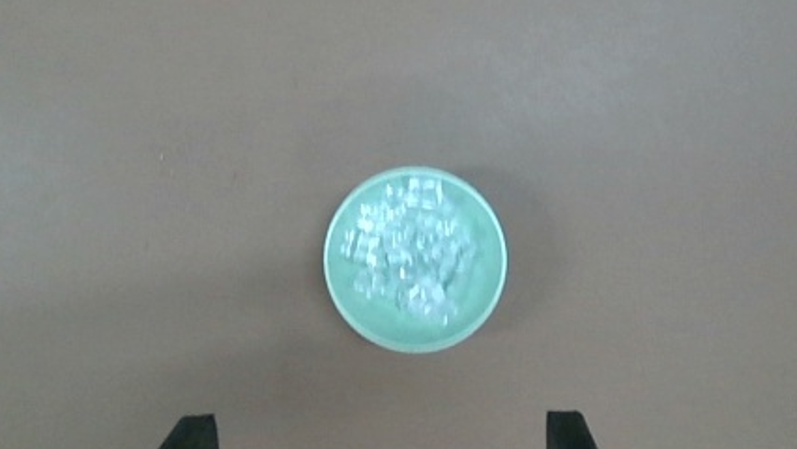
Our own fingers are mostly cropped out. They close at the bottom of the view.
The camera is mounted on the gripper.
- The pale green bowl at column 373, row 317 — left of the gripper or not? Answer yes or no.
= Yes
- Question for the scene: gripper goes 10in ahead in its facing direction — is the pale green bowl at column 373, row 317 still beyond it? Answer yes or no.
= Yes
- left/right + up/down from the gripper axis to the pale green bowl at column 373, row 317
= 1.1in left and 3.7in down
